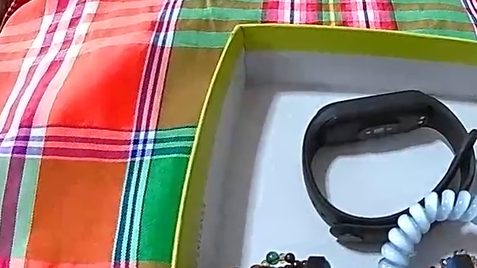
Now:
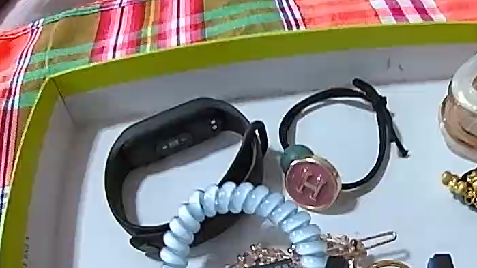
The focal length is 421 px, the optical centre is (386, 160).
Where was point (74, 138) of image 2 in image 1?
[245, 94]
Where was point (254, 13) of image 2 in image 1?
[444, 9]
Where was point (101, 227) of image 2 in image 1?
[282, 202]
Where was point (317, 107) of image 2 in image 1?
out of view
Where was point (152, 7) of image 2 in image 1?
out of view
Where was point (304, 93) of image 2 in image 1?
out of view
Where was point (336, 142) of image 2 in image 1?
out of view
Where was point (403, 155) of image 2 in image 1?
out of view
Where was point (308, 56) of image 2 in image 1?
out of view
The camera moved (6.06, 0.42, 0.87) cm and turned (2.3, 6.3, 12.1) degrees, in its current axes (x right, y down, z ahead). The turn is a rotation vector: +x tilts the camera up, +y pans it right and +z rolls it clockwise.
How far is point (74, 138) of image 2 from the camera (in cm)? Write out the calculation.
In image 1: (245, 94)
Lens distortion: too large to triangulate
Depth ≈ 14.8 cm
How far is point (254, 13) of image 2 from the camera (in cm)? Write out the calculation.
In image 1: (444, 9)
Lens distortion: too large to triangulate
Depth ≈ 20.9 cm
